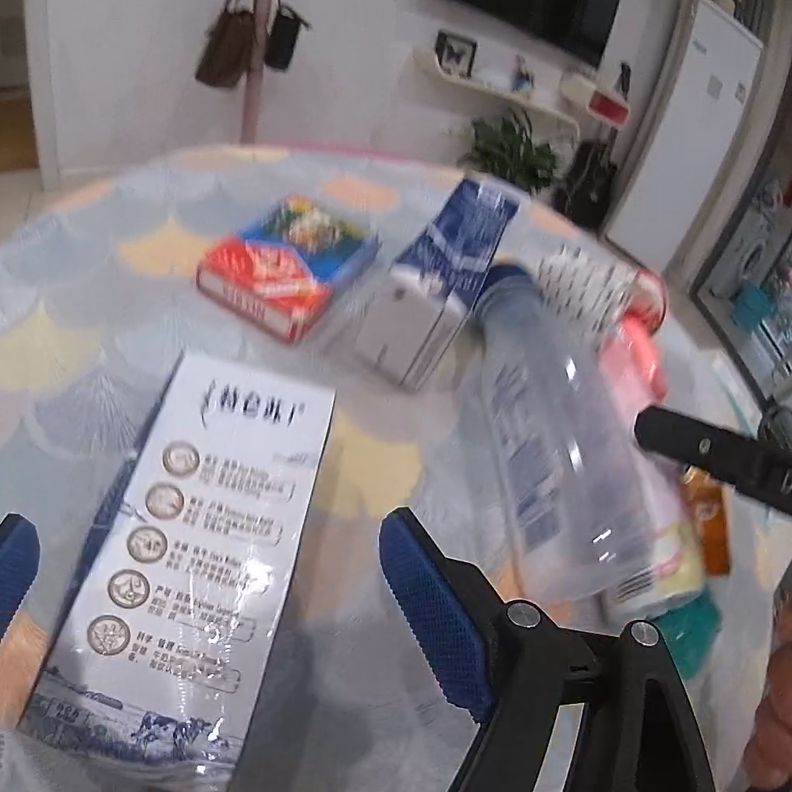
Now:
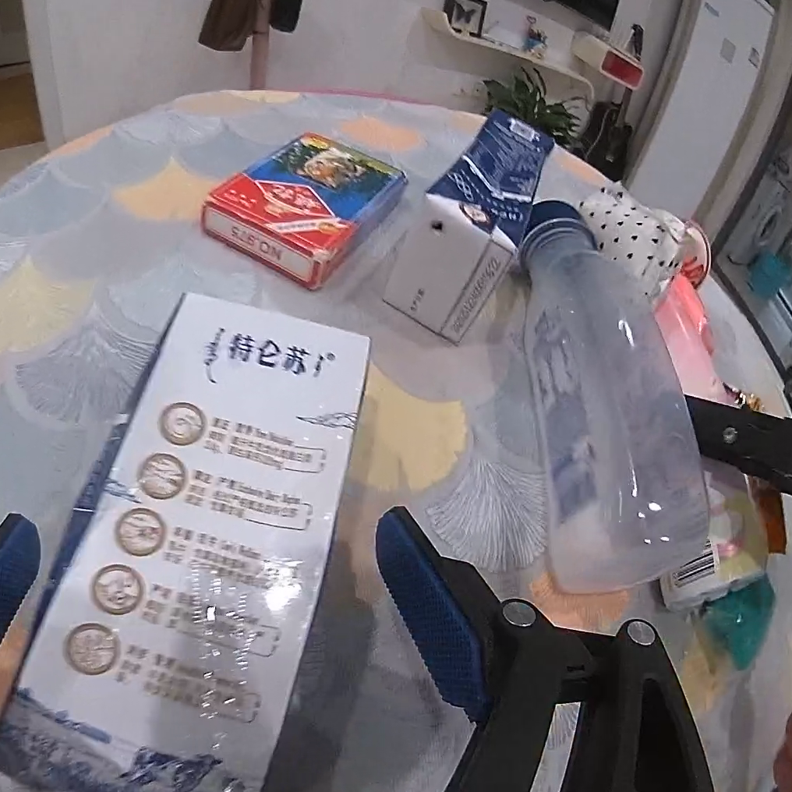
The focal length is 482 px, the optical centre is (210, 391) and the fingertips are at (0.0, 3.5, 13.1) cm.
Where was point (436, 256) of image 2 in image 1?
[397, 320]
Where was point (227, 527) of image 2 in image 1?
[216, 542]
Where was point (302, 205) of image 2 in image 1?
[284, 269]
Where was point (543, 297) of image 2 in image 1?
[498, 350]
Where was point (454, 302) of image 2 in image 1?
[413, 358]
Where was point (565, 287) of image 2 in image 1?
[517, 341]
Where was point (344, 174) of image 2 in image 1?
[324, 241]
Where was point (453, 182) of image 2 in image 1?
[416, 254]
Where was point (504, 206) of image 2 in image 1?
[459, 276]
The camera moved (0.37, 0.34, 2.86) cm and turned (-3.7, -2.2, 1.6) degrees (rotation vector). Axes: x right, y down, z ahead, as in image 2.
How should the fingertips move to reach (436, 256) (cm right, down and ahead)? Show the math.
Match in image 1: (397, 320)
Lens distortion: too large to triangulate
Estimated depth ≈ 14.7 cm
Right of the camera ≈ 7.7 cm
Down from the camera ≈ -4.6 cm
Offset = (right, down, depth) - fingertips = (7.7, -4.6, 14.7) - (0.0, 3.5, 13.1) = (7.7, -8.1, 1.6) cm
Is that point where the fingertips would close? no
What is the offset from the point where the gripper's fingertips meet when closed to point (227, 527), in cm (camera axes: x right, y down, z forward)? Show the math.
Match in image 1: (216, 542)
Lens distortion: too large to triangulate
Estimated depth ≈ 9.9 cm
Right of the camera = (x - centre x) * depth / focal length = (227 - 210) * 9.9 / 482 = 0.3 cm
Down from the camera = (y - centre y) * depth / focal length = (527 - 391) * 9.9 / 482 = 2.8 cm
Offset = (right, down, depth) - fingertips = (0.3, 2.8, 9.9) - (0.0, 3.5, 13.1) = (0.3, -0.7, -3.2) cm
Is that point where the fingertips would close? maybe
